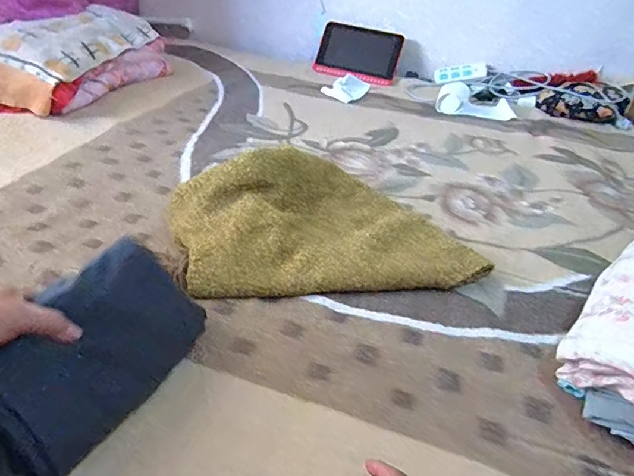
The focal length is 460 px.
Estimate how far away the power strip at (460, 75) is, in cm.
169.2
